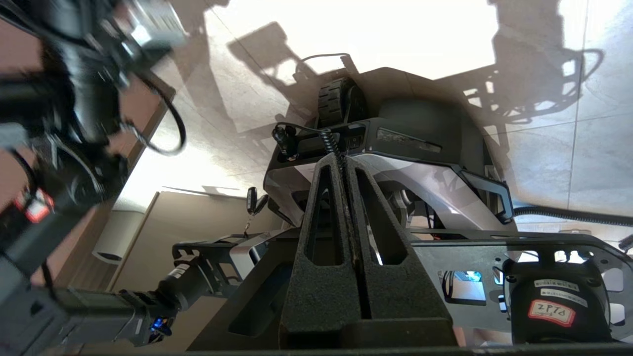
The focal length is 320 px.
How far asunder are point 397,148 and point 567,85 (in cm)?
38.9

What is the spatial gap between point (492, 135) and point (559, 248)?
19.60 inches

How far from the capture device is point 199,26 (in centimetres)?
70.2

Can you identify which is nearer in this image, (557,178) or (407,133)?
(407,133)

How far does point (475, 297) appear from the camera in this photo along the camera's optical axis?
0.455m

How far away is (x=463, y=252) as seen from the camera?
1.350ft

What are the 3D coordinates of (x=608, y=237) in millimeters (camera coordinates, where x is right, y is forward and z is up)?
(952, 1034, -192)

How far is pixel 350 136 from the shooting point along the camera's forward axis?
0.599 metres

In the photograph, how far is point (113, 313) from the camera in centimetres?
54.5

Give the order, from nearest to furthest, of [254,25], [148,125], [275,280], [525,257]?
[525,257] → [275,280] → [254,25] → [148,125]

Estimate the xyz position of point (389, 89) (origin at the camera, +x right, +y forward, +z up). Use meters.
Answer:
(0.168, 0.734, 0.203)

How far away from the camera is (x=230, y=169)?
1.237 metres

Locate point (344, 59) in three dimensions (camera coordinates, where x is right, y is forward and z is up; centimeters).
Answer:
(5.9, 69.1, 25.7)

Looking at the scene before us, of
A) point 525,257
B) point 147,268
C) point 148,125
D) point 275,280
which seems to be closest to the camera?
point 525,257

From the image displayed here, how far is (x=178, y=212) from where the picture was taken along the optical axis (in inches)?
56.84

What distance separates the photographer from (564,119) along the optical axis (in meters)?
0.701

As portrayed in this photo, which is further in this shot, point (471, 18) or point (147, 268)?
point (147, 268)

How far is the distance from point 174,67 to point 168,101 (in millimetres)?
111

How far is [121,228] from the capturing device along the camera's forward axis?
2.025 m

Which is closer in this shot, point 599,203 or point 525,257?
point 525,257

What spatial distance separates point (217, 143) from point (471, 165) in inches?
31.59

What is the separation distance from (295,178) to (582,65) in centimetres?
57.6

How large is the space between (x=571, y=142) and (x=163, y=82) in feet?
3.463
